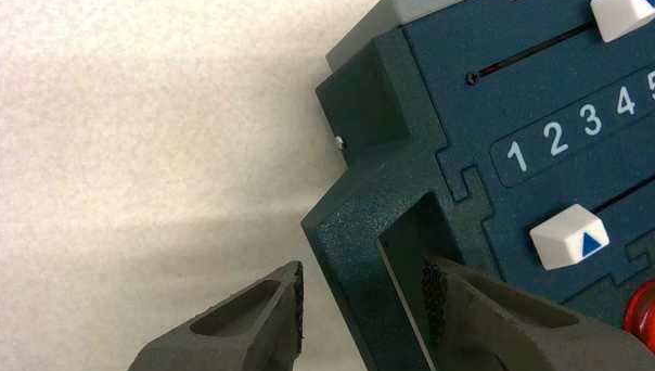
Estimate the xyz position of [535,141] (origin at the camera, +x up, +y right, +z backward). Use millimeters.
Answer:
(13, 63, -141)

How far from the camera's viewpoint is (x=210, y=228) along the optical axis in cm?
20.4

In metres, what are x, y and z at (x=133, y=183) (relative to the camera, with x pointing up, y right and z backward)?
(0.001, -0.080, -0.196)

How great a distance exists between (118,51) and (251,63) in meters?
0.05

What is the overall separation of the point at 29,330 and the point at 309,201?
0.13 metres

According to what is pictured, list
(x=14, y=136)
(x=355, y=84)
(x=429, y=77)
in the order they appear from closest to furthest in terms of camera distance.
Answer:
(x=429, y=77)
(x=355, y=84)
(x=14, y=136)

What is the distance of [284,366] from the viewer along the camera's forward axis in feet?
0.38

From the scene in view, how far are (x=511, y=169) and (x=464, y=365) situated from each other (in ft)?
0.19

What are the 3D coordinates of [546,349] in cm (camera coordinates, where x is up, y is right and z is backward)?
(-2.7, 3.6, -7.7)

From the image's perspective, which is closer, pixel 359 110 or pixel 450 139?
pixel 450 139

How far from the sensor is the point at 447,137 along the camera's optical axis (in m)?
0.14

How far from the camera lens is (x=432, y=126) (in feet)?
0.44

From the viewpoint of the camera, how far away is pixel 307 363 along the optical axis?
21.5cm

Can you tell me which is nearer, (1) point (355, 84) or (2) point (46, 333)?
(1) point (355, 84)

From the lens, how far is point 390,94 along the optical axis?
134mm

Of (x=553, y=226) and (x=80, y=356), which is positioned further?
(x=80, y=356)

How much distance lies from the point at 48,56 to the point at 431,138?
0.507 feet

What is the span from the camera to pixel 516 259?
140mm

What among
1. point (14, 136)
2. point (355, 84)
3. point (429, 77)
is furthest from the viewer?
point (14, 136)

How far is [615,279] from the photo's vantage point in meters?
0.15

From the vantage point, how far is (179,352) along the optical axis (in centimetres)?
8.0

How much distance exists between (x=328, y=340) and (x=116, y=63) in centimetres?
15.2

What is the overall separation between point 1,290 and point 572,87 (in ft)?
0.72
